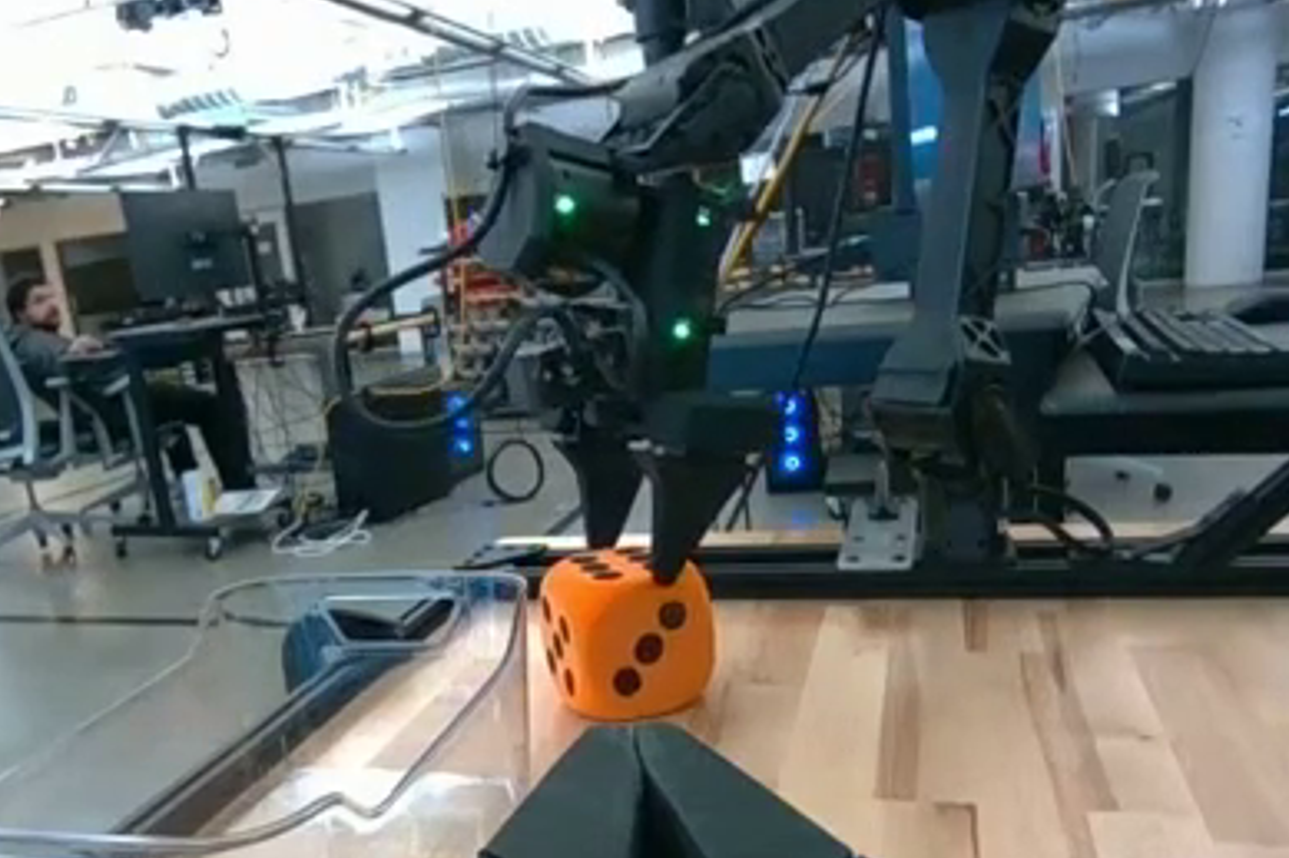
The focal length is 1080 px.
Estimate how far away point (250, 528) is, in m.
4.800
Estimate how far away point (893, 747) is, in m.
0.528
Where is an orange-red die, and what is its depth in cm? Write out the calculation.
Location: (627, 624)
Endpoints: (543, 640), (715, 628)
Size in pixels = √((715 - 543)² + (640 - 628)²) = 172 px
Actual size ≈ 9.7 cm
Depth = focal length · actual size / size in pixels = 1080 · 9.7 / 172 = 60.9 cm
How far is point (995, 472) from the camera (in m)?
0.702
